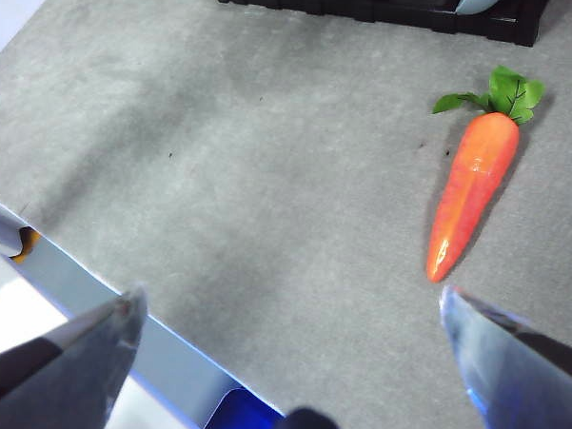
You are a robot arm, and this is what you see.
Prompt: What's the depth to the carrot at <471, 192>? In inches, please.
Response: Approximately 12.8 in

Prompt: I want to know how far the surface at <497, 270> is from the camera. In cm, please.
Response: Approximately 32.0 cm

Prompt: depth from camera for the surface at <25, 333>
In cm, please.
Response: Approximately 46.6 cm

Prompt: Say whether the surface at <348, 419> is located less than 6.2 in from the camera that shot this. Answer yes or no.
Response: No

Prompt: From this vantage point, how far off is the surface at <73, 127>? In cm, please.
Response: Approximately 59.1 cm

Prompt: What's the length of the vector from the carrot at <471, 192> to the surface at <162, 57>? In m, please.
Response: Approximately 0.450 m

